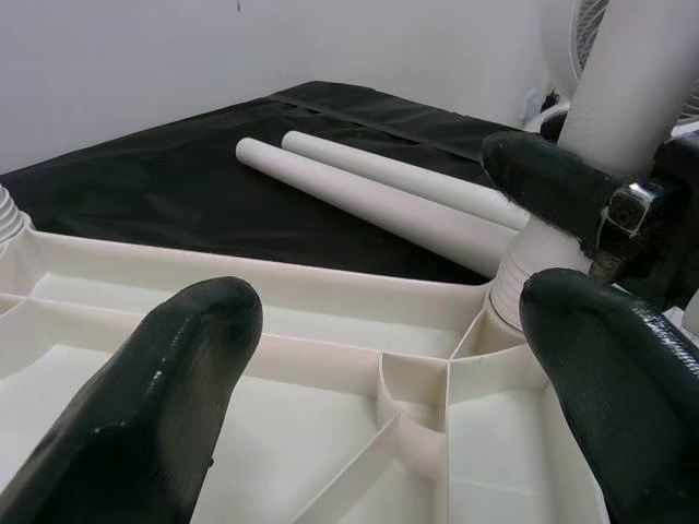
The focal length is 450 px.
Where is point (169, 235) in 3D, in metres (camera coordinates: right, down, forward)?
(-0.154, -0.019, 0.363)

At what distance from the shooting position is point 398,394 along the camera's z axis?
22.3 cm

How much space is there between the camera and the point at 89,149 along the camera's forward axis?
44.8 cm

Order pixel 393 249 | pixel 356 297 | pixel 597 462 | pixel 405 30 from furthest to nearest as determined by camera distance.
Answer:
pixel 405 30 > pixel 393 249 > pixel 356 297 > pixel 597 462

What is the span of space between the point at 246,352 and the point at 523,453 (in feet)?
0.51

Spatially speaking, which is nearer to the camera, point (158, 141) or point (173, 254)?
point (173, 254)

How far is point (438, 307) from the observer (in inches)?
9.90

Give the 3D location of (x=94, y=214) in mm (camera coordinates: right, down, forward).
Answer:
(-227, -37, 379)

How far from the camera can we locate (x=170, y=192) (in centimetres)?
42.3

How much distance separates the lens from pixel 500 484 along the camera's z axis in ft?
0.60

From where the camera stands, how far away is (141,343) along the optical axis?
0.07 meters

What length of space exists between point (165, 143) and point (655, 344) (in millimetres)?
520

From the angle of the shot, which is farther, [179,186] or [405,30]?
[405,30]

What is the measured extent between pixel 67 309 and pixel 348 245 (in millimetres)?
195

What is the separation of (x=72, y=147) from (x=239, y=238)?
22.0 cm

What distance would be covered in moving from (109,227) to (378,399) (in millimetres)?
281

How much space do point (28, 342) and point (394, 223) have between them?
25.0cm

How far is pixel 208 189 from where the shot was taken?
432 millimetres

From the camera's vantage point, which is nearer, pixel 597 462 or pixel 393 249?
pixel 597 462

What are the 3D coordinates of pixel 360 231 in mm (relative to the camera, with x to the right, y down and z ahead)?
(4, -22, 370)

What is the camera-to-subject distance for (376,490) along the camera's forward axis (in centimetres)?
18.4

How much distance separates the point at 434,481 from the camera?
18.7cm

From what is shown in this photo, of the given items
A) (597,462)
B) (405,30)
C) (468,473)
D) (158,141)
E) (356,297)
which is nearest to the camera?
(597,462)
